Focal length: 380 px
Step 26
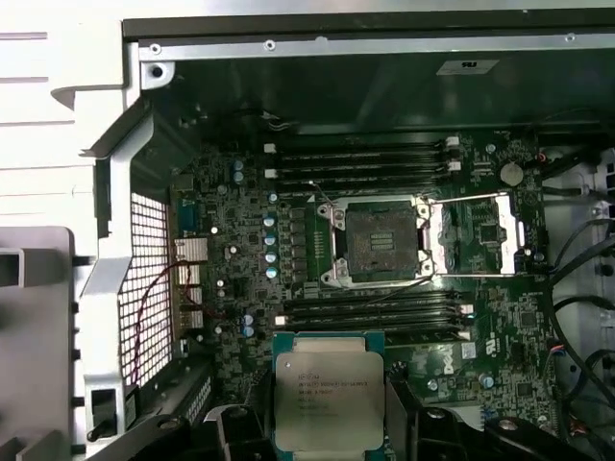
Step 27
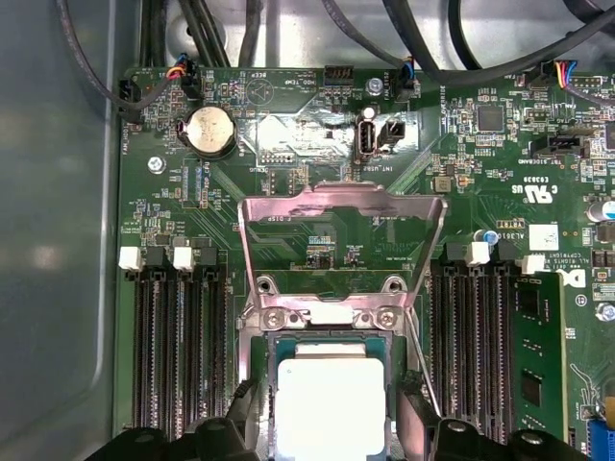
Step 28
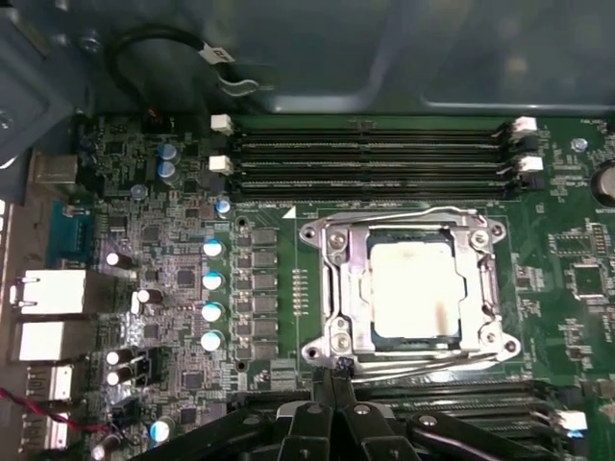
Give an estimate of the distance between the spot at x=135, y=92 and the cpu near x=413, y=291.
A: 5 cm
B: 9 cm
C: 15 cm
C
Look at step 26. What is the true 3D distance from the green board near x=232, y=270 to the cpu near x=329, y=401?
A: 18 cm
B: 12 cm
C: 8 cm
A
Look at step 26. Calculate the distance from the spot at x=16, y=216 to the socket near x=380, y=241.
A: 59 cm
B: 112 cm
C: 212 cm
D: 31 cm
D
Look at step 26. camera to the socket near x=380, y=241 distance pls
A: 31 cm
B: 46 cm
A
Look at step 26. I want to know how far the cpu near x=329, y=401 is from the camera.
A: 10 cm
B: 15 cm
B
